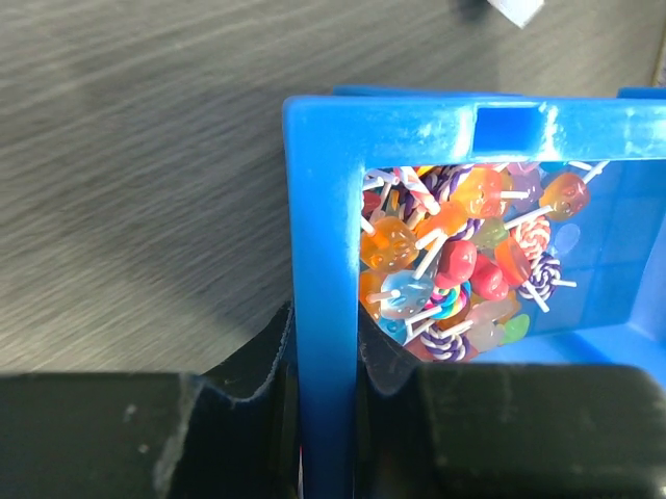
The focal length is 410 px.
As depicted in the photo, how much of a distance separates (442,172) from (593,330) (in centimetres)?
15.5

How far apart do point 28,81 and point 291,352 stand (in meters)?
0.107

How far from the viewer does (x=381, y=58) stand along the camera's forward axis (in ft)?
0.605

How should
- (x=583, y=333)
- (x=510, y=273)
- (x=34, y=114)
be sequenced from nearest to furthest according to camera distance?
(x=34, y=114) → (x=510, y=273) → (x=583, y=333)

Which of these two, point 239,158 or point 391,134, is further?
point 239,158

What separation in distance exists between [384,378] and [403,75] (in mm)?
164

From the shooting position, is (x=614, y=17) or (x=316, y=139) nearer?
(x=316, y=139)

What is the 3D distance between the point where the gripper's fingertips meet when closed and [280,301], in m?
0.051

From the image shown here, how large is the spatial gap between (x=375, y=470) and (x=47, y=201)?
124 millimetres

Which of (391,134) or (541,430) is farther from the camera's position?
(391,134)

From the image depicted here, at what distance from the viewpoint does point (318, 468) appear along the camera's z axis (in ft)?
0.320

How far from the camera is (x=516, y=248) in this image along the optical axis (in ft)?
0.667

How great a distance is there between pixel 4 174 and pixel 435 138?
0.122 metres

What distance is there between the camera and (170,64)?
0.439 ft

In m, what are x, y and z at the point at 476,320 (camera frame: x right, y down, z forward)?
(0.074, 0.036, 0.212)

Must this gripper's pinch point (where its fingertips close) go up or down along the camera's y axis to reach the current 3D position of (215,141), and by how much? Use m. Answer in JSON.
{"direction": "up", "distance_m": 0.059}

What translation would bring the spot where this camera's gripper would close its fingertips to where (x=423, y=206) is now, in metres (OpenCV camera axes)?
(0.040, -0.037, 0.019)

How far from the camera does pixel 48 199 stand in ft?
0.411

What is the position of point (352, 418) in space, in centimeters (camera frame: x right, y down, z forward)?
(0.4, 3.4, 8.3)

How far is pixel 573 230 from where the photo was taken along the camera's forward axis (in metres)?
0.214

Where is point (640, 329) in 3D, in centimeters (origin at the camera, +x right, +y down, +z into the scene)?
(18.2, 4.6, 24.0)

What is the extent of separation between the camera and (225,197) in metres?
0.161

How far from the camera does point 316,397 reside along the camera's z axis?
9.1 cm

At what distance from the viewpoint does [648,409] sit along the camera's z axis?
0.032 metres

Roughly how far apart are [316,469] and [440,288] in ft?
0.355

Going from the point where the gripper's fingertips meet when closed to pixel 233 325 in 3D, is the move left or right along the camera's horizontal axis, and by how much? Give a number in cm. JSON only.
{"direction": "left", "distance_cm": 4.2}

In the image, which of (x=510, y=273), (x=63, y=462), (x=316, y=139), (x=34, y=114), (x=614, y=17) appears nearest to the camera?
(x=63, y=462)
